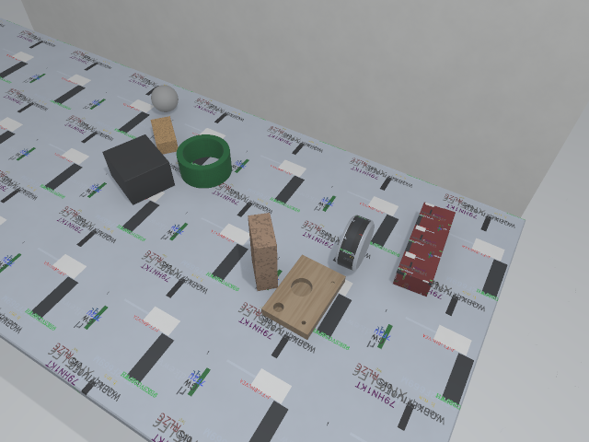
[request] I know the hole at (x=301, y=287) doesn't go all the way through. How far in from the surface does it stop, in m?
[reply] 0.012
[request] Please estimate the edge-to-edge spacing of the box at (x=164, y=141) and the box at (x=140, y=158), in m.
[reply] 0.014
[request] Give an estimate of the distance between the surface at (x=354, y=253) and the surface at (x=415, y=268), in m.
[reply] 0.100
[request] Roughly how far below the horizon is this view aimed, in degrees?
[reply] 50
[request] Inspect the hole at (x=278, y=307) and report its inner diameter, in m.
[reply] 0.016
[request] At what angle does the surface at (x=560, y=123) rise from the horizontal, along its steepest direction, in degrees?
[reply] 90
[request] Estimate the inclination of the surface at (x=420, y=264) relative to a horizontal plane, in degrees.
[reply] 0
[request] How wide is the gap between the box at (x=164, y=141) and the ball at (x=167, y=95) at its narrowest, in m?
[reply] 0.037
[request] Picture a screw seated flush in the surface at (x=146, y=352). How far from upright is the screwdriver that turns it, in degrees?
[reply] 0
